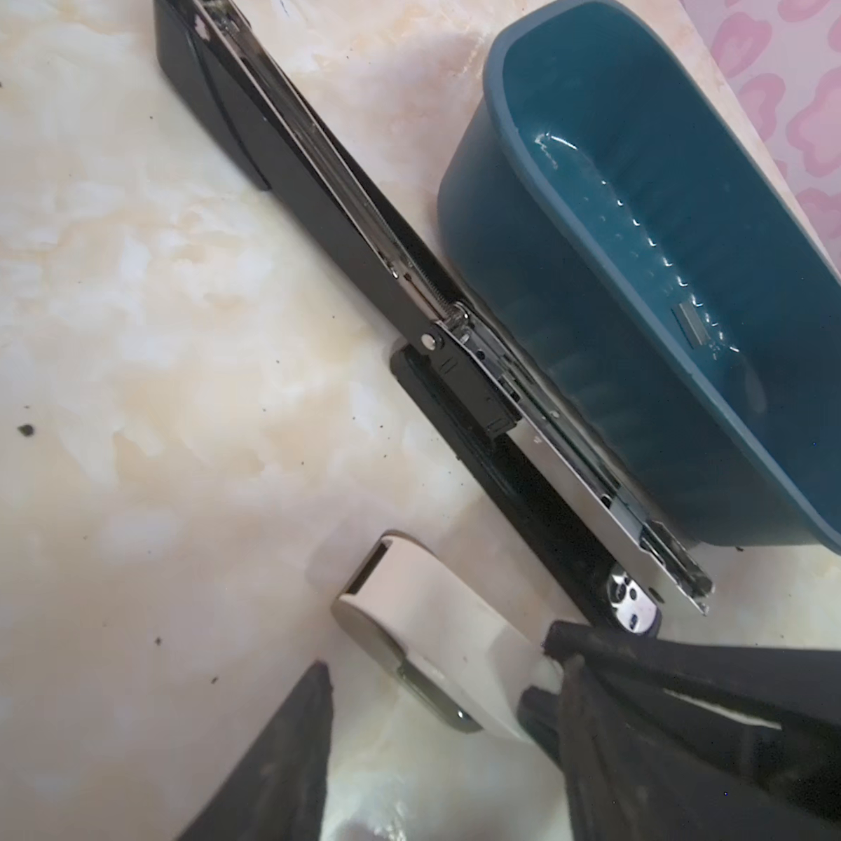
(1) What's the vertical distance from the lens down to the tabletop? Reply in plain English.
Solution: It's 15.4 cm up.
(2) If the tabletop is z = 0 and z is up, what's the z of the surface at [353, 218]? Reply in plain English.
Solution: It's 2.7 cm up.
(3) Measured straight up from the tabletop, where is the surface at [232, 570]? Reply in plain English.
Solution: It's 0.0 cm up.
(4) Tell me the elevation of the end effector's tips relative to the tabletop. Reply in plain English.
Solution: I'd estimate 6.0 cm.
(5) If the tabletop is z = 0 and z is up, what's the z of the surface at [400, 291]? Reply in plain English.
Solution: Its height is 2.5 cm.
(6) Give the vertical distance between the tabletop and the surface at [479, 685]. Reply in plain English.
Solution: Its height is 3.6 cm.
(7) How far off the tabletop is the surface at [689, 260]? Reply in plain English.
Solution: It's 1.8 cm up.
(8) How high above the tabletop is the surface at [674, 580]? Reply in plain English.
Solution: It's 3.7 cm up.
